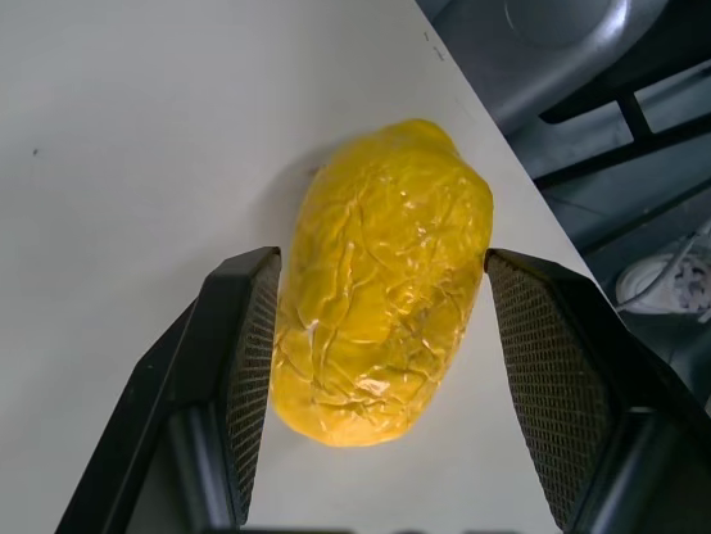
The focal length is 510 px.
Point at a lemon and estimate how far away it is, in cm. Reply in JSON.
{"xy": [380, 277], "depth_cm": 10.0}
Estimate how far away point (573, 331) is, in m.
0.069
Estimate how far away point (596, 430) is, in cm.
6.3
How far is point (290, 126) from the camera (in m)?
0.136
